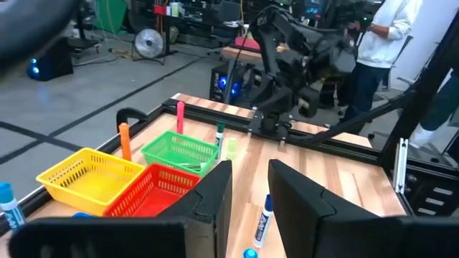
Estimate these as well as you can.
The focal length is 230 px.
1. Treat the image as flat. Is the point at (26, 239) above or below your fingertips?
Below
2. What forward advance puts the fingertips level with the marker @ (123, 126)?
356 mm
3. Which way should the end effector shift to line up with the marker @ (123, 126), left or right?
Left
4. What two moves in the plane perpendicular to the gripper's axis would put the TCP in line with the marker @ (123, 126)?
Left 233 mm, then down 99 mm
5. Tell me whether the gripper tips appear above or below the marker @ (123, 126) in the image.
Below
